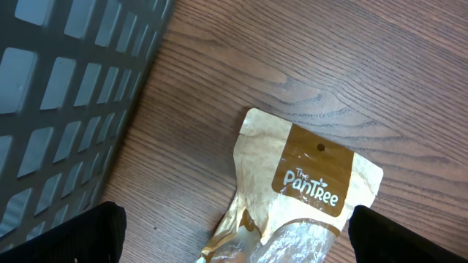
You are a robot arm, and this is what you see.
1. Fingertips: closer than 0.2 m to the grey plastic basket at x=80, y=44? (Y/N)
Y
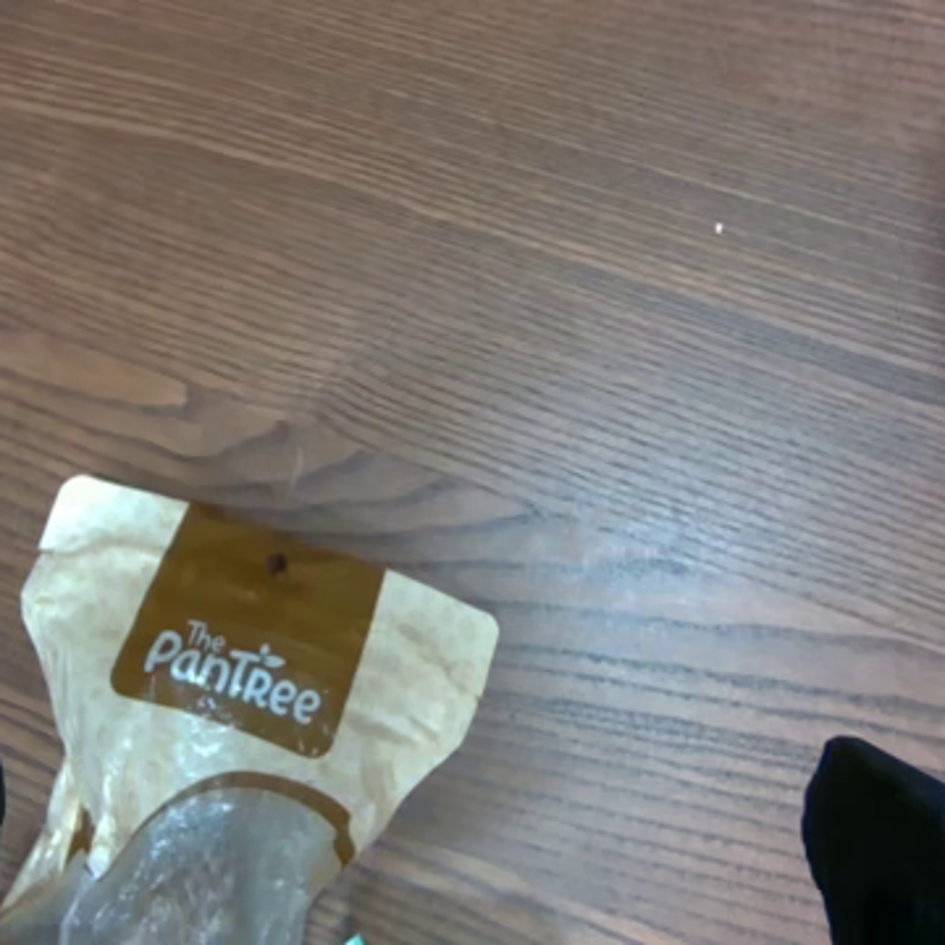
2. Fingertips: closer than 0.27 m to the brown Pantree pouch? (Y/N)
Y
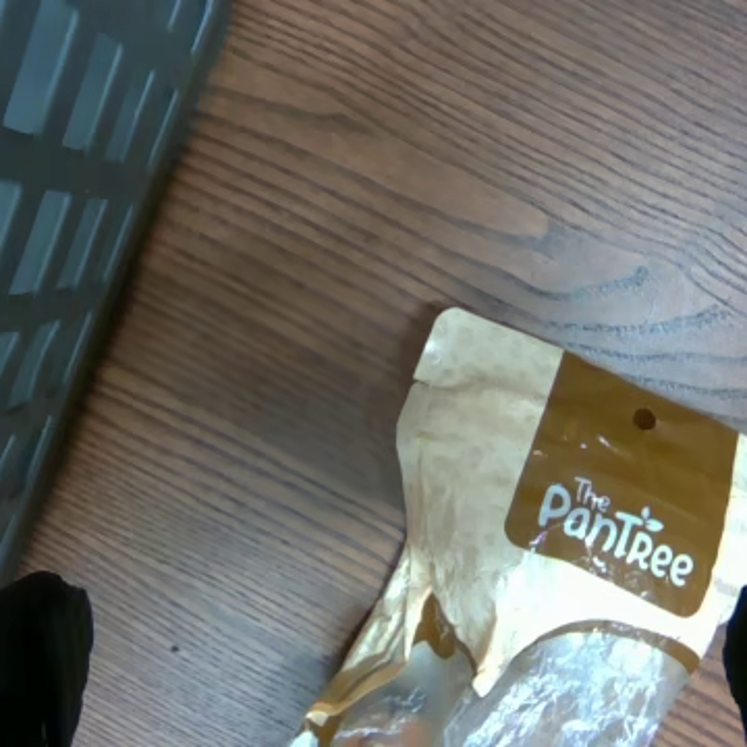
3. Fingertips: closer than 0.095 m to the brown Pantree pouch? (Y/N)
N
